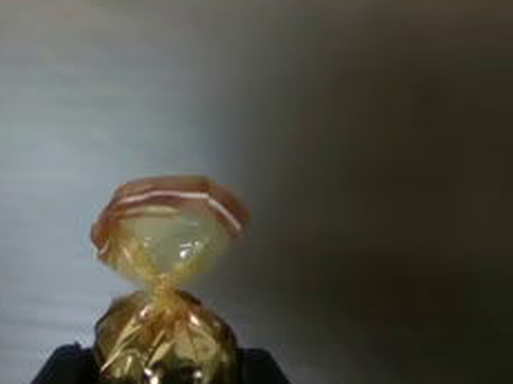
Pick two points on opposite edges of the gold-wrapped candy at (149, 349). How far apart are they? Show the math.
Physical size ≈ 1.8 cm
Edge pixels: (93, 349), (235, 350)
Size in pixels = √((235 - 93)² + (350 - 349)²) = 142 px
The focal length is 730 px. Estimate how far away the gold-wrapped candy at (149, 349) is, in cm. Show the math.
Depth = focal length · physical size / size in pixels = 730 · 1.8 / 142 = 9.3 cm
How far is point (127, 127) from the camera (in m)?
0.191
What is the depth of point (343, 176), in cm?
18.6
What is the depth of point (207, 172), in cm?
18.9
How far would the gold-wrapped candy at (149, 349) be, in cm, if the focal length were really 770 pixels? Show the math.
Depth = focal length · physical size / size in pixels = 770 · 1.8 / 142 = 9.8 cm
